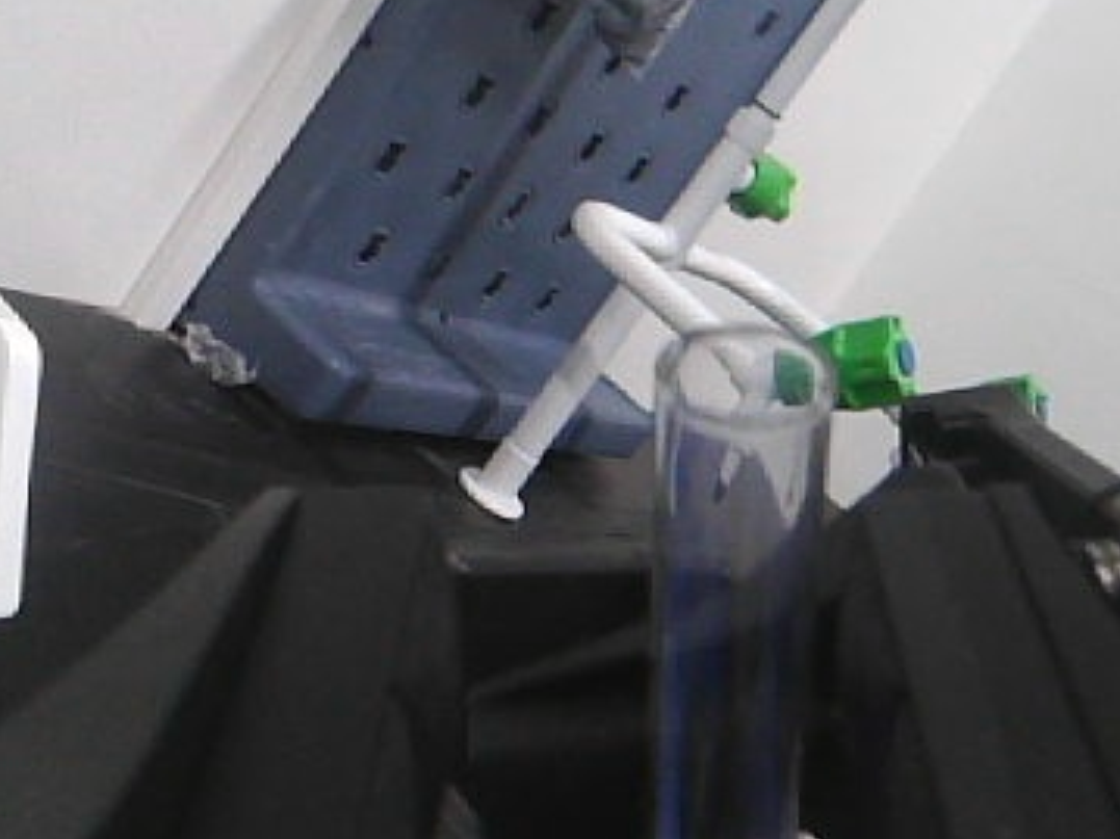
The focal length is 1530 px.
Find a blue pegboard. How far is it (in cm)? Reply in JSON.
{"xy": [400, 285], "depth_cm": 92.6}
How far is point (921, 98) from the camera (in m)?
1.427
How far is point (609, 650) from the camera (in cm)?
20.2
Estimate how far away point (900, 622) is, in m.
0.092
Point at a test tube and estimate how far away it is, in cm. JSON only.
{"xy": [747, 394], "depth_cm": 12.4}
